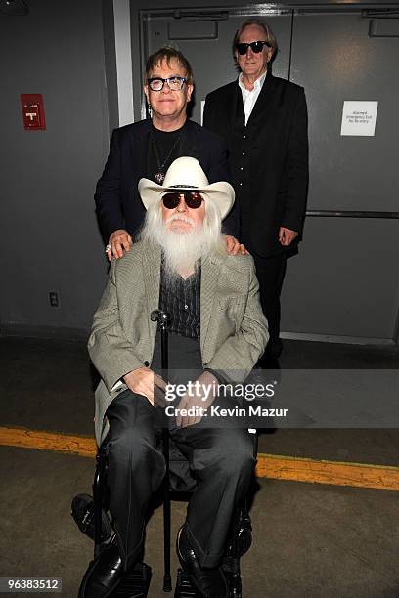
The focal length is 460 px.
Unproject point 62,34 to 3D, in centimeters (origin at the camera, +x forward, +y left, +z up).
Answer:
(362, 108, 208)

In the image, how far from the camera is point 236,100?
3.05 metres

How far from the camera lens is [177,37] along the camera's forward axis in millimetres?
3666

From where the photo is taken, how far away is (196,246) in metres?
2.21

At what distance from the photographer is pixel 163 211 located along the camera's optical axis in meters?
2.21

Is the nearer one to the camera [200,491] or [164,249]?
[200,491]

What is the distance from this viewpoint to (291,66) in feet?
11.9

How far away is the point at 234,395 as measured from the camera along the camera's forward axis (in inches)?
81.7

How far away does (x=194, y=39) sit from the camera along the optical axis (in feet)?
12.0

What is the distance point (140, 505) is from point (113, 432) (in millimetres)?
309

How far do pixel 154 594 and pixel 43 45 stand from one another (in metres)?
3.84

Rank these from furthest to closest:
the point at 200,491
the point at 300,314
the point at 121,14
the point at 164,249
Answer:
1. the point at 300,314
2. the point at 121,14
3. the point at 164,249
4. the point at 200,491

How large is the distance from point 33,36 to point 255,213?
7.60 feet

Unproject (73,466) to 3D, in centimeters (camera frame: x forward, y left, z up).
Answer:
(273, 74, -99)

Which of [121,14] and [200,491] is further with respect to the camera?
[121,14]

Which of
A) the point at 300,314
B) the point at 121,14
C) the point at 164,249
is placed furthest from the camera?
the point at 300,314

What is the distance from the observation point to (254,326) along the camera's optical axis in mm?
2232

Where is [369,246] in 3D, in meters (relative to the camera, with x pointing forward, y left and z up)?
(4.00, -1.47, 0.45)

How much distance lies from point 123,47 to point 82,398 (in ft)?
9.12

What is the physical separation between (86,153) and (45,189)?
496 mm

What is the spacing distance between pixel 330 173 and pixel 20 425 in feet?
10.2

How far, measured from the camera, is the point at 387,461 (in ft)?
9.14

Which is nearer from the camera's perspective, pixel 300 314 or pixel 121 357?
pixel 121 357
